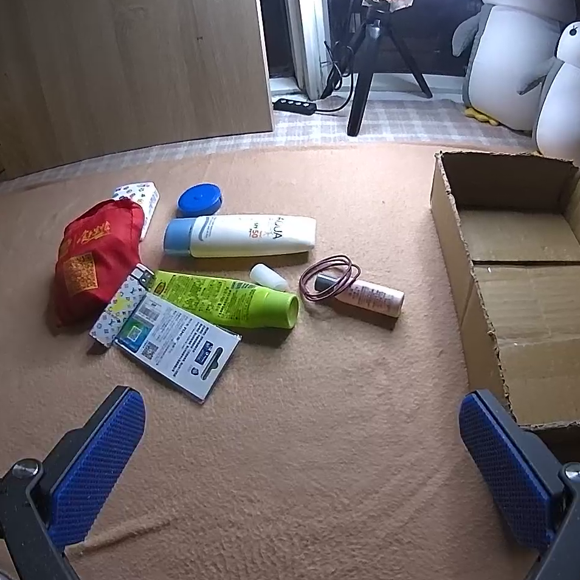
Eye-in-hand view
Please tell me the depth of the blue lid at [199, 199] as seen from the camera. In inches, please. 15.6 in.
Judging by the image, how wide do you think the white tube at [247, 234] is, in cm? 4.2 cm.
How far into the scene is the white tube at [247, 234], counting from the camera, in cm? 33.2 cm.
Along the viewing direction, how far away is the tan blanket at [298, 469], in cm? 22.5 cm.
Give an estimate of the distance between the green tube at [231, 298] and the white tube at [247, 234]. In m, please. 0.064 m.
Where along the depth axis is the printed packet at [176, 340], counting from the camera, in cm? 28.6 cm.
